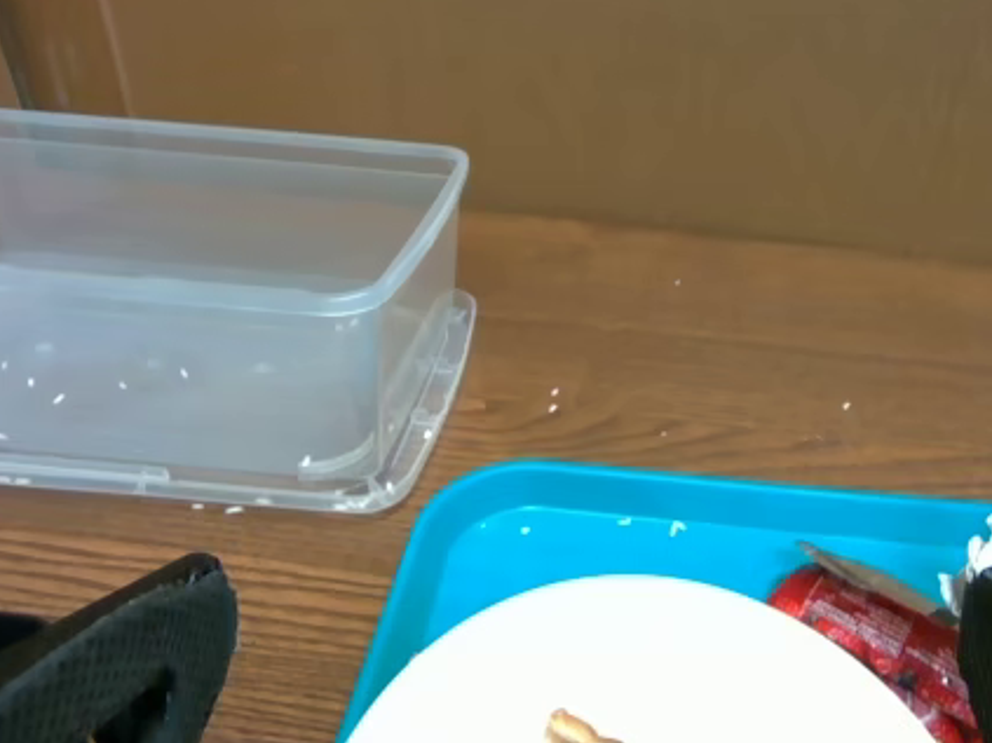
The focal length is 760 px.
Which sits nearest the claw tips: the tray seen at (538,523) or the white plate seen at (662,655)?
The white plate, it's closer.
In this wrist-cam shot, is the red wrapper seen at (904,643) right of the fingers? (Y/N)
Y
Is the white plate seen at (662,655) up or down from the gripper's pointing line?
It's down in the gripper's frame.
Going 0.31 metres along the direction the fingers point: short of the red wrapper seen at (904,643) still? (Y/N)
N
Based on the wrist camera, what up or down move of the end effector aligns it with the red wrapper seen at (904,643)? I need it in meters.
That's 0.148 metres down, gripper frame.
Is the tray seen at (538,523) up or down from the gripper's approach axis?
It's down.
